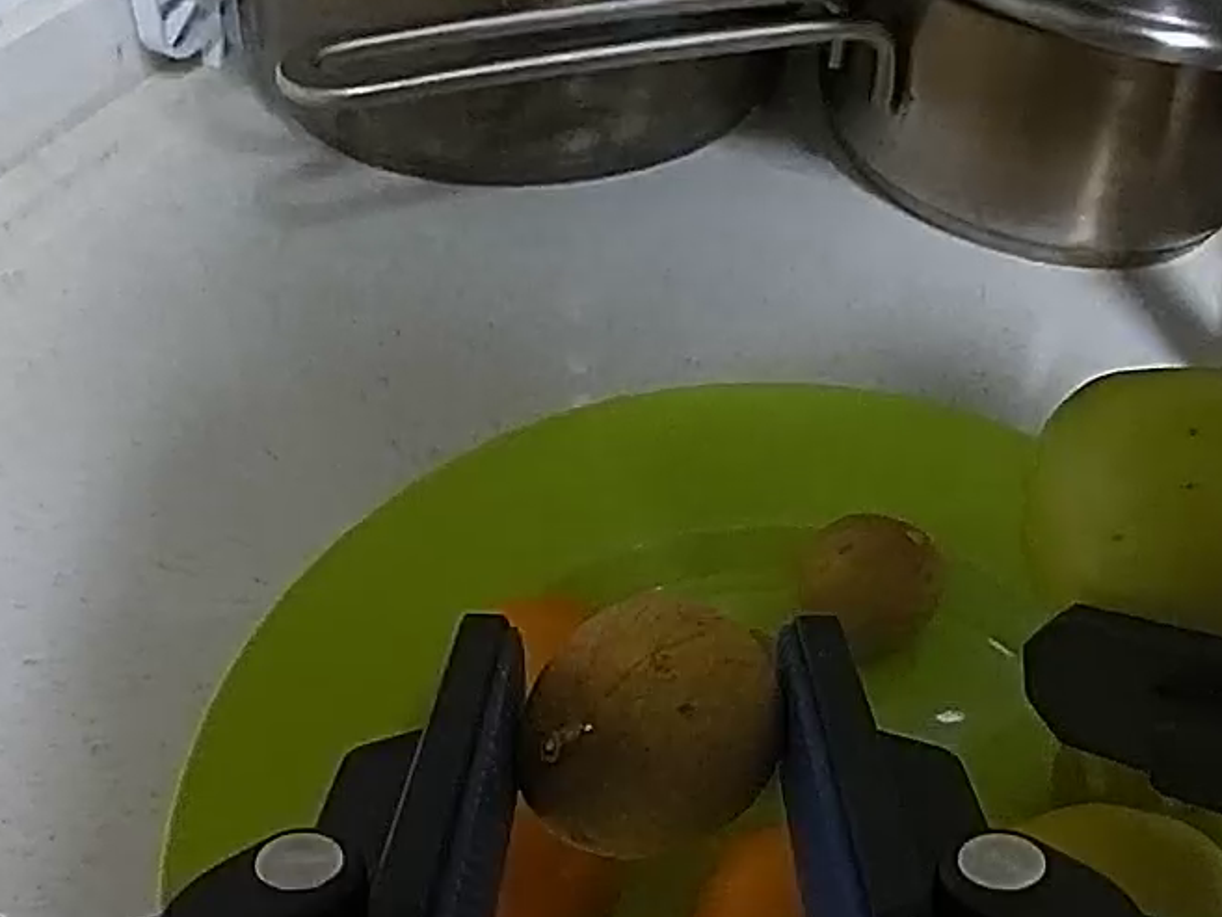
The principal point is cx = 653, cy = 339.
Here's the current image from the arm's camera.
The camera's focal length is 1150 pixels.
In the camera's frame, with x right, y down, z forward, what is the (x, y, z) position of the brown kiwi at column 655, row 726 in cm?
=> 0.1, 3.5, 10.4
